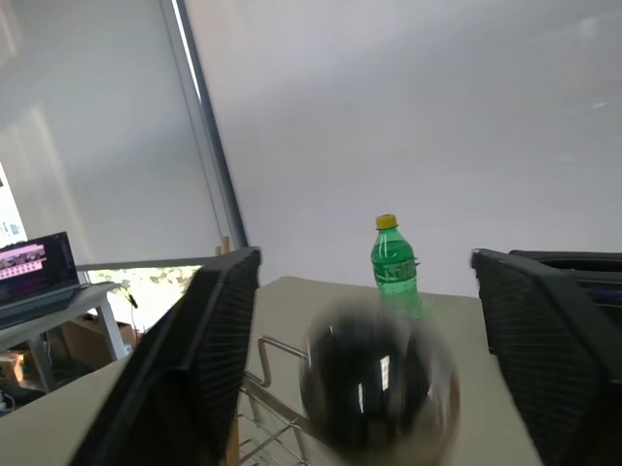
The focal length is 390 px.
### The surface at (405, 273) is it farther from camera than the surface at (322, 116)?
No.

### Give me the depth of the surface at (232, 193). (in millimetres)
1202

### Which one's nearer, the surface at (223, 434) or the surface at (259, 73)?
surface at (223, 434)

